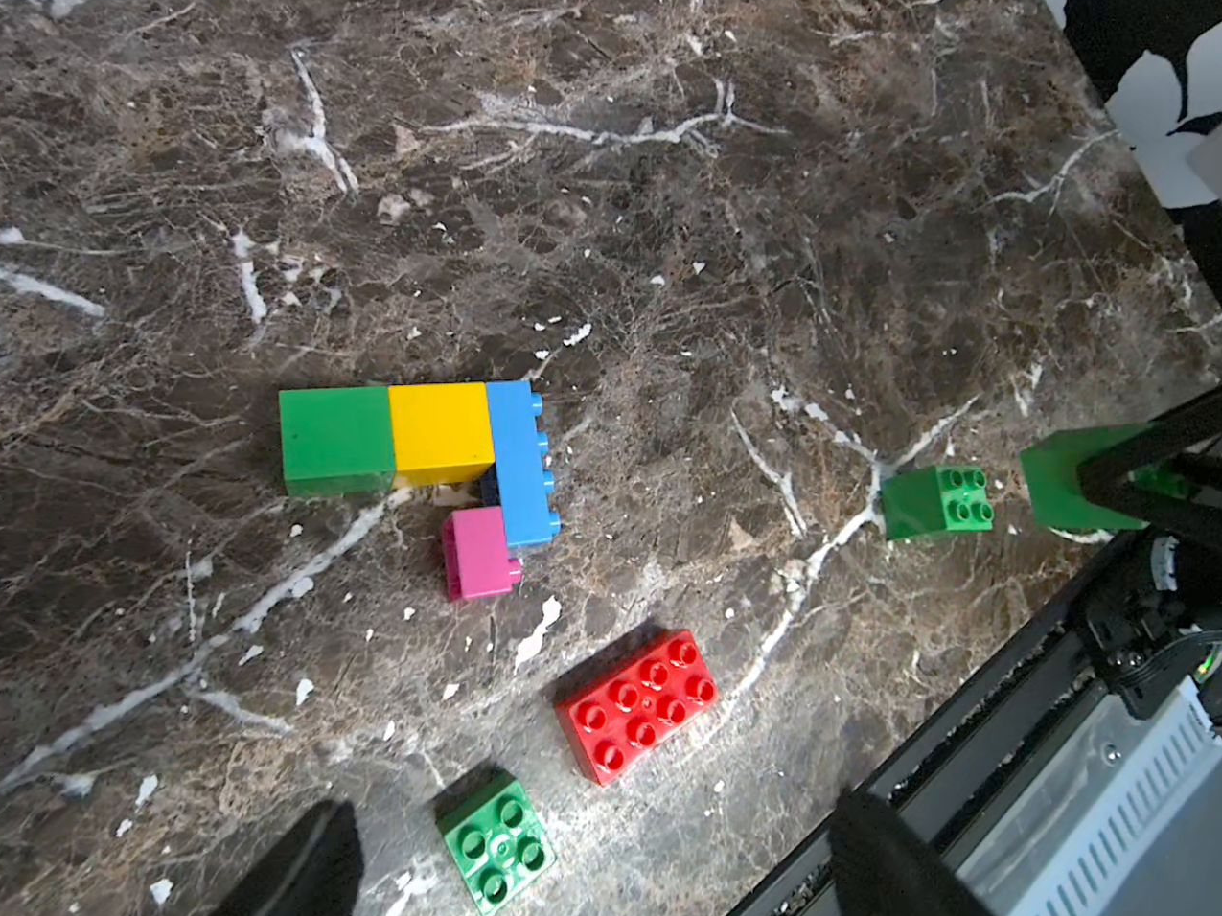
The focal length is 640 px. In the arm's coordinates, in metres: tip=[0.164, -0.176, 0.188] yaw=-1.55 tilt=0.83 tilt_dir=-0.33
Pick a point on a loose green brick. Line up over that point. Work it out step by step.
Loose green brick: pixel (498, 845)
Going straight down, the gripper lands at: (426, 728)
Offset right in the image ≈ 0.025 m
Offset up in the image ≈ -0.037 m
Image right, in the arm's axes = (cos(yaw), sin(yaw)) = (cos(-1.55), sin(-1.55)) = (0.021, -1.000)
Image up, in the arm's axes = (-sin(yaw), cos(yaw)) = (1.000, 0.021)
Move = offset right · image right + offset up · image up = 0.025 · (0.021, -1.000) + (-0.037) · (1.000, 0.021) = (-0.036, -0.026) m
Target = tip + move = (0.164, -0.176) + (-0.036, -0.026) = (0.128, -0.202) m
Distance to move = √((-0.036)² + (-0.026)²) = 0.044 m
Lined up before moving (within 0.02 m)? 0.044 ≥ 0.02, so no
